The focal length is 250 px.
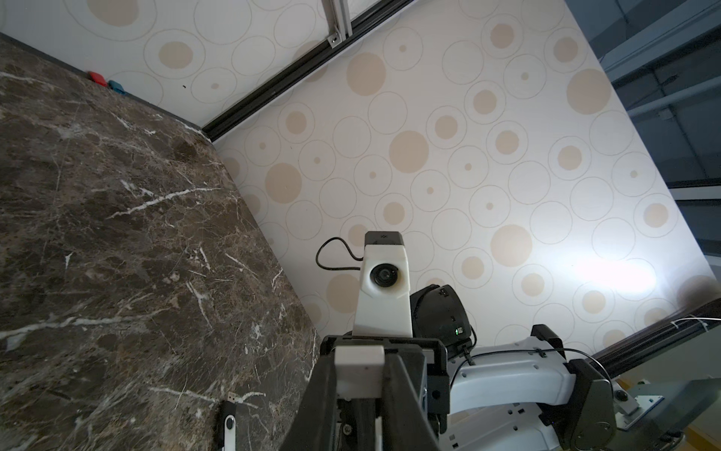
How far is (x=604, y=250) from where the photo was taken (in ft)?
2.111

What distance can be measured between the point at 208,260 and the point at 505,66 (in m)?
0.791

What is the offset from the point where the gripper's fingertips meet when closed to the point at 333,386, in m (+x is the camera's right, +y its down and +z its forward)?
(-0.008, -0.003, -0.016)

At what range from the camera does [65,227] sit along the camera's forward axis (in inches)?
9.99

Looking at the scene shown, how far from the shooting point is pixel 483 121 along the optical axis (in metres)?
0.652

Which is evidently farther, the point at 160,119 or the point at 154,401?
the point at 160,119

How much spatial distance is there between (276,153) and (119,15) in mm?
369

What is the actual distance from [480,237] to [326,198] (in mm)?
425

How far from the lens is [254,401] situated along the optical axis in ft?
1.179

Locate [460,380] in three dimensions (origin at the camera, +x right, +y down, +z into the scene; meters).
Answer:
(0.126, 0.177, 0.306)

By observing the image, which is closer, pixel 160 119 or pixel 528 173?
pixel 160 119

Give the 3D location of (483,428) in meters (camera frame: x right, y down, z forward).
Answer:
(0.185, 0.279, 0.368)

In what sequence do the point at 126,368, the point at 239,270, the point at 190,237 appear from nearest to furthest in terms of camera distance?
the point at 126,368
the point at 190,237
the point at 239,270

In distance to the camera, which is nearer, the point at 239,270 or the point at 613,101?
the point at 239,270

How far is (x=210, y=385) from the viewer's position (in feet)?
1.016

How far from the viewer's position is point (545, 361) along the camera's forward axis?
1.051 feet

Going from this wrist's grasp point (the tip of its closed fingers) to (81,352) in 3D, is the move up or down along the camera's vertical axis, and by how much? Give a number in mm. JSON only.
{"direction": "down", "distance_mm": 53}

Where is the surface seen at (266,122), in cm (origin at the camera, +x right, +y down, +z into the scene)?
(-25.5, -26.8, 70.3)

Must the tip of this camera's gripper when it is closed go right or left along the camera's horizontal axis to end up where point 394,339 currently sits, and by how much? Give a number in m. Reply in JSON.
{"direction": "right", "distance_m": 0.030}

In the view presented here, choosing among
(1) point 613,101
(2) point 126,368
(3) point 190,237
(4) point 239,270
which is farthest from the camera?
(1) point 613,101

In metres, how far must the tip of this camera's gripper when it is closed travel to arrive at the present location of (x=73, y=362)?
0.270

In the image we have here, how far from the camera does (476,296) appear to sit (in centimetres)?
67.8

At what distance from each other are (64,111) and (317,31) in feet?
1.670

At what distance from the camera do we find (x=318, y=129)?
0.691 m

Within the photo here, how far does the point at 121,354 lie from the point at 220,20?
1.718 ft

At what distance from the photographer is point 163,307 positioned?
0.305 m

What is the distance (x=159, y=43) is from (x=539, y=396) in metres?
0.773
